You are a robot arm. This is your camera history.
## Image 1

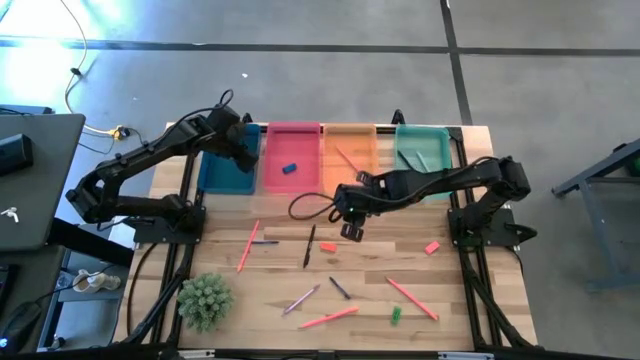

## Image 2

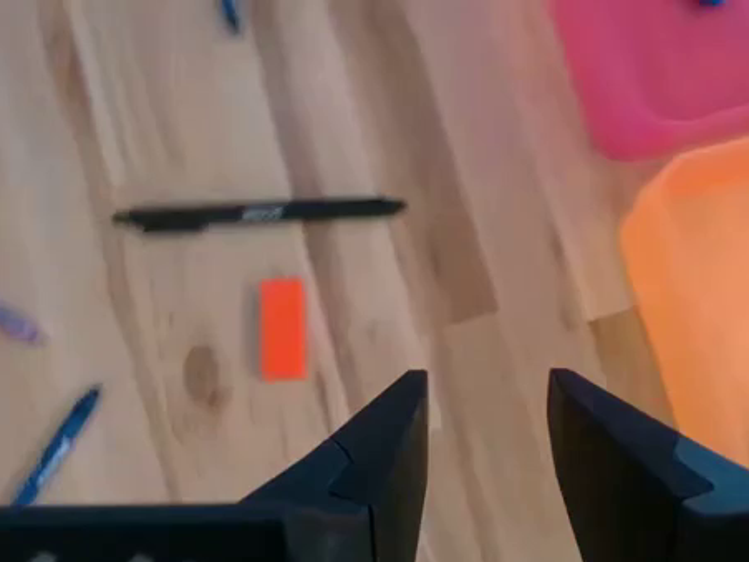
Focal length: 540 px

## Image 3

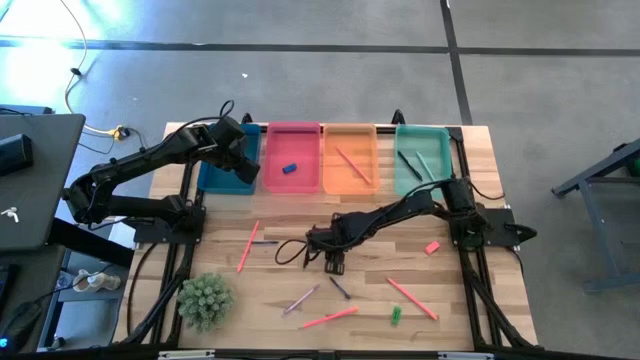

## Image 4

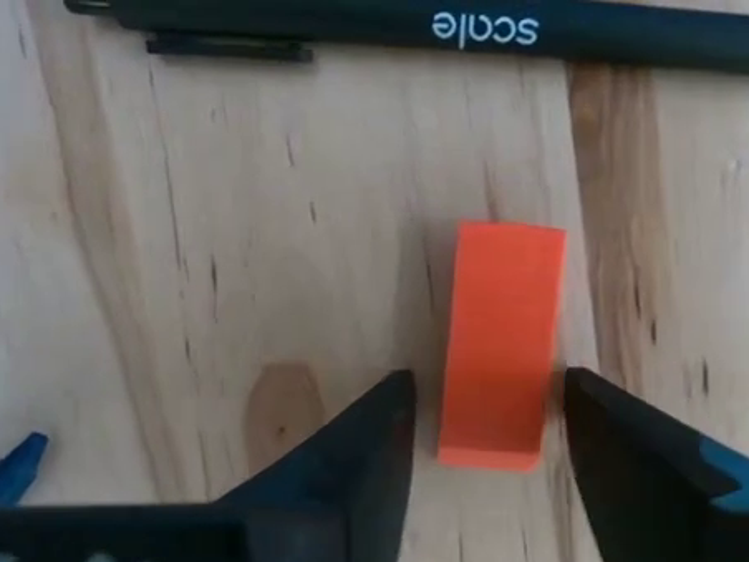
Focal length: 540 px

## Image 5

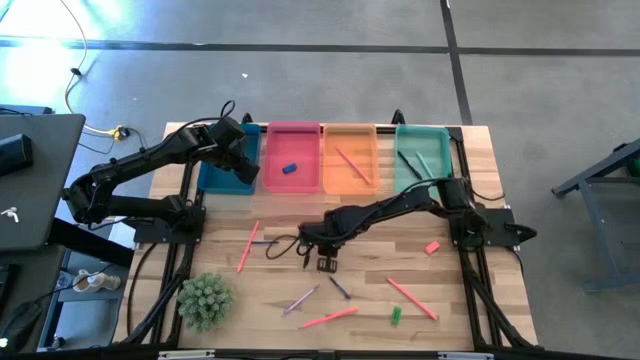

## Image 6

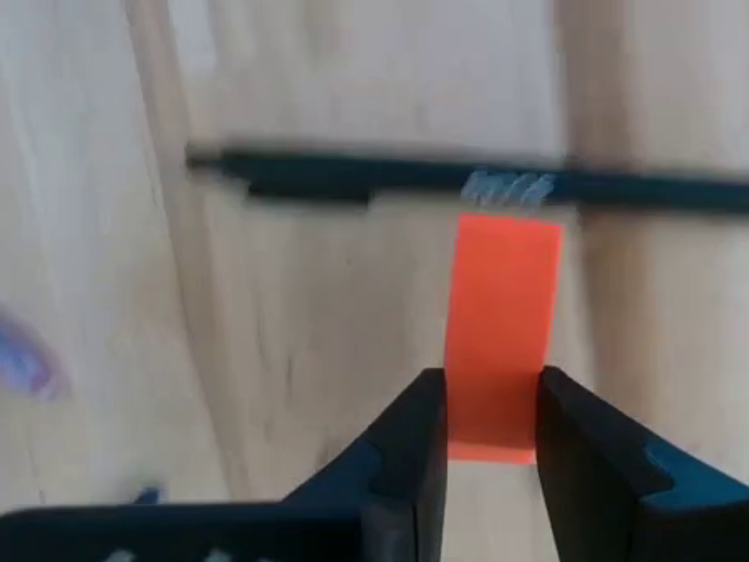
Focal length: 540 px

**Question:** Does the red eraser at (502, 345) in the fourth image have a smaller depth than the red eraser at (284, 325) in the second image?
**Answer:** Yes.

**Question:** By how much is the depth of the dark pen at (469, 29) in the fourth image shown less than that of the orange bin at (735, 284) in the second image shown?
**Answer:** 21.0 cm.

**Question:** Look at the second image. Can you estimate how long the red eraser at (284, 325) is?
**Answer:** 5.3 cm.

